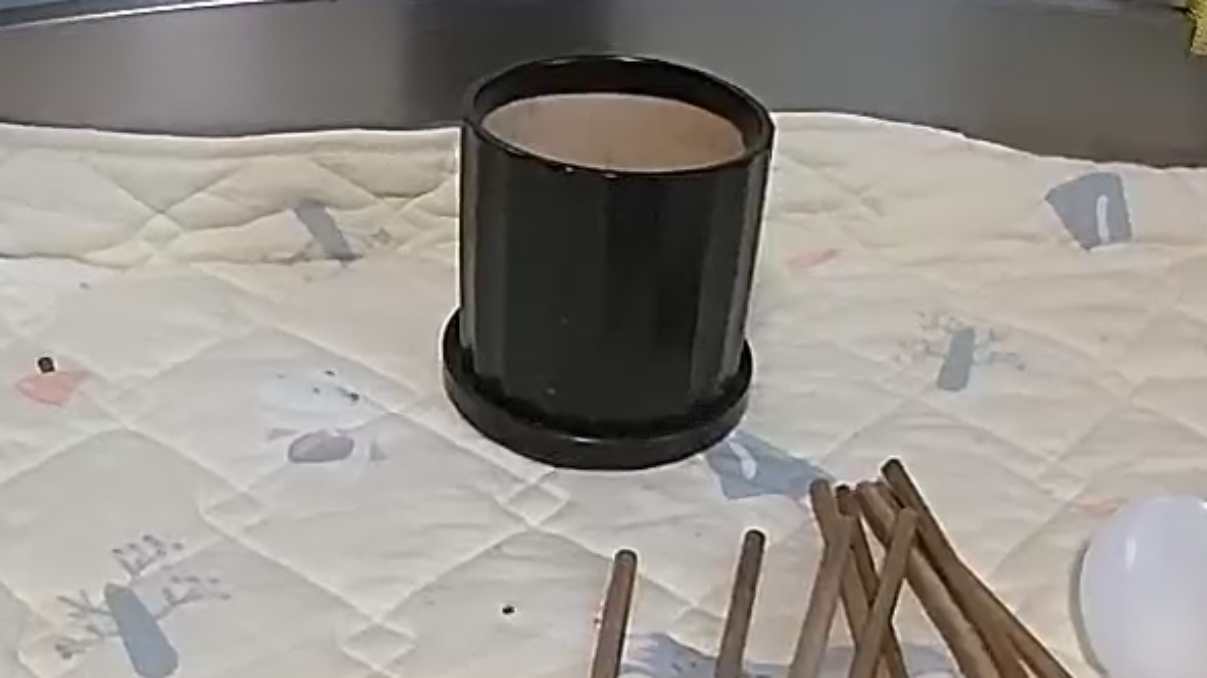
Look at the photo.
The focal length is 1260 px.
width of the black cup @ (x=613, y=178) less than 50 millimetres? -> no
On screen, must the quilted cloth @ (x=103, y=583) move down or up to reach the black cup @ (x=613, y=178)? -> up
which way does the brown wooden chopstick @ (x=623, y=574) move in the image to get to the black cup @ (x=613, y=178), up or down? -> up
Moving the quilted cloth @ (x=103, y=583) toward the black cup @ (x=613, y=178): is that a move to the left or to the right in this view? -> right
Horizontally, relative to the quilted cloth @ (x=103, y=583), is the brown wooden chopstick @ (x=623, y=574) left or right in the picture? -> right
